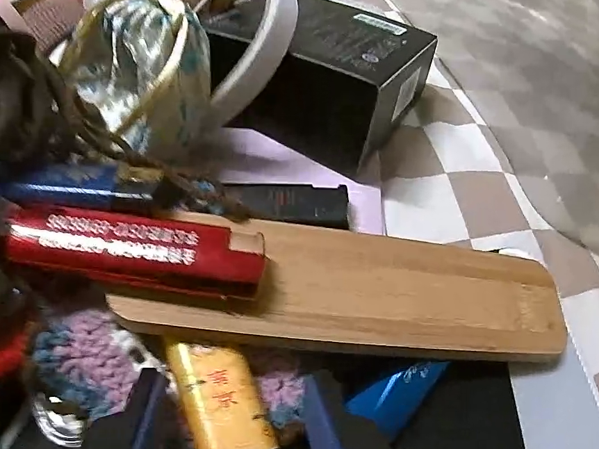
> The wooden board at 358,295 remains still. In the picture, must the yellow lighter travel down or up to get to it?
up
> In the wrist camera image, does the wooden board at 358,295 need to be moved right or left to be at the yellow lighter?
left
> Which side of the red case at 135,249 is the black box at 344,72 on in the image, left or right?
right
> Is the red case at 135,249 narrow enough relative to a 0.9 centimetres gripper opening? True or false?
false
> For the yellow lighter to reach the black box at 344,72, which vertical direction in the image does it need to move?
up
